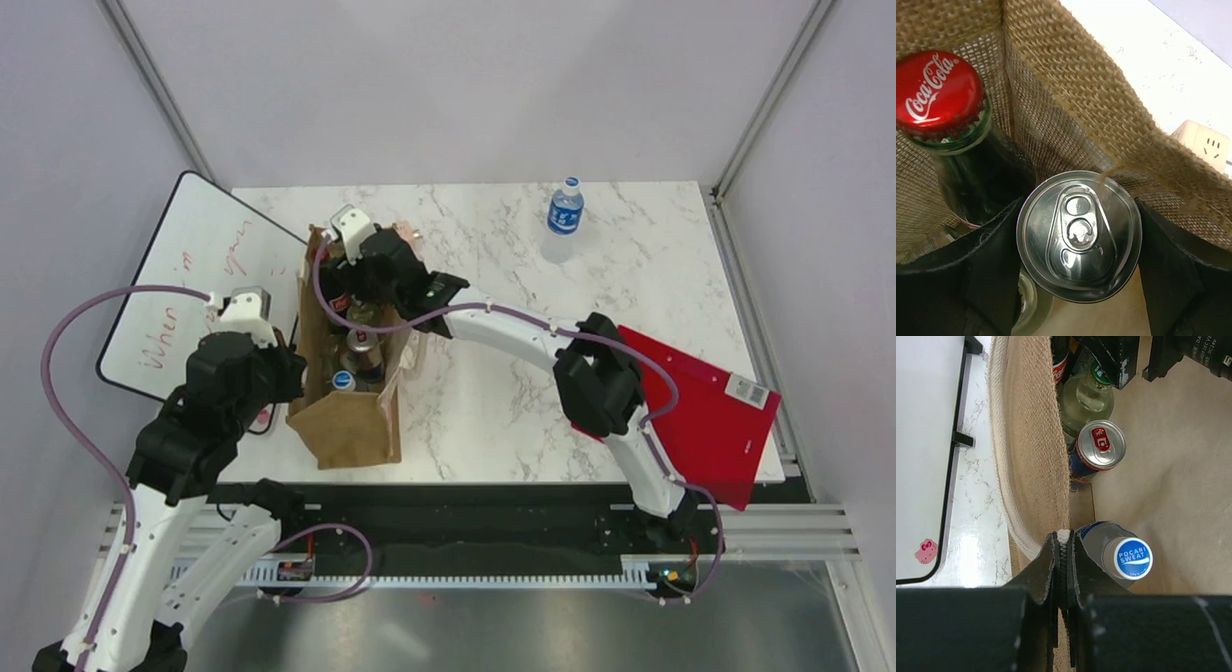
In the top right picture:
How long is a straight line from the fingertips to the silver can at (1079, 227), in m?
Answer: Distance is 0.036 m.
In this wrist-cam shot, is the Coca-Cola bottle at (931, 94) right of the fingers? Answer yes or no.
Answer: no
